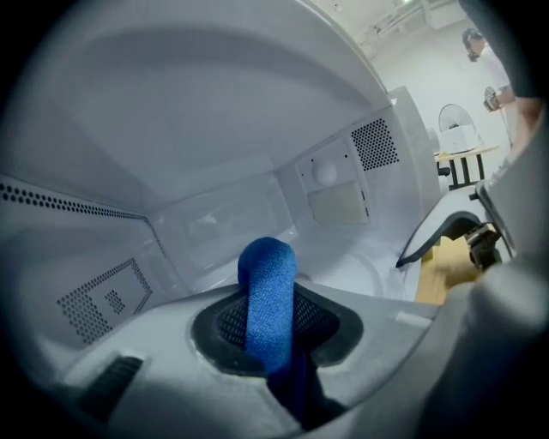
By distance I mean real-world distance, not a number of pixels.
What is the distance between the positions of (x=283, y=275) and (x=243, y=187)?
0.24 m

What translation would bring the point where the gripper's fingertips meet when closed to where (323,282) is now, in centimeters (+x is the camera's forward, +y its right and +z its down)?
(3.2, 5.3, 2.6)

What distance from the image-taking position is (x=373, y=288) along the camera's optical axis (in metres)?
0.10

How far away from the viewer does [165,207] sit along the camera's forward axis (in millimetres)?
187

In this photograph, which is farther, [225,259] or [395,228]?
[225,259]

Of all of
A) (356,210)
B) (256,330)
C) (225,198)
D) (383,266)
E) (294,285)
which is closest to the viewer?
(256,330)

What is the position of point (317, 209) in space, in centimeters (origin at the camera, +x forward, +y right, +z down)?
(24.7, 8.6, -1.6)

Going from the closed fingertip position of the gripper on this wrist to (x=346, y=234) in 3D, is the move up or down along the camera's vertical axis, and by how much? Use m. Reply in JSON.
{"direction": "up", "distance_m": 0.024}

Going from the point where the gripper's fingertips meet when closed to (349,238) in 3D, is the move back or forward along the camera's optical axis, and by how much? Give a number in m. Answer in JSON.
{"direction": "forward", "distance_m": 0.094}

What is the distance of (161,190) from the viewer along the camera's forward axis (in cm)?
14.4

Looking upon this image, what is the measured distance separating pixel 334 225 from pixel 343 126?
16.2 centimetres

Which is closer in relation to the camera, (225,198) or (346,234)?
(346,234)

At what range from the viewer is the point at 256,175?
0.28m

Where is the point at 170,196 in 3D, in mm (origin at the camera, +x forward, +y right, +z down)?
(171, -163, -33)

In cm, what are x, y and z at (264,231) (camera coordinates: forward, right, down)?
(31.1, -2.3, 3.3)

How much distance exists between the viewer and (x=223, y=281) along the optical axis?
22.3 centimetres

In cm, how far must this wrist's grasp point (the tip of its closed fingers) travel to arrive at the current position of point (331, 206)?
16.2

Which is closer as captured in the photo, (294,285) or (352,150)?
(294,285)

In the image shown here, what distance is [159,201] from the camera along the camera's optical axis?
6.35 inches

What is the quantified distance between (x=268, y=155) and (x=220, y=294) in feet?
0.68

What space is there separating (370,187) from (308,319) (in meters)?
0.18

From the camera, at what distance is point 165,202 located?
0.18m

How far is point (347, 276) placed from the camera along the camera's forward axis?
13.6cm

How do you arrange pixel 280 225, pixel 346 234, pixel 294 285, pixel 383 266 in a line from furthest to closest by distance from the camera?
pixel 280 225 > pixel 346 234 > pixel 383 266 > pixel 294 285

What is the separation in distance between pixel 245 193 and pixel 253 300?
242mm

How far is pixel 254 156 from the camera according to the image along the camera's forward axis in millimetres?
192
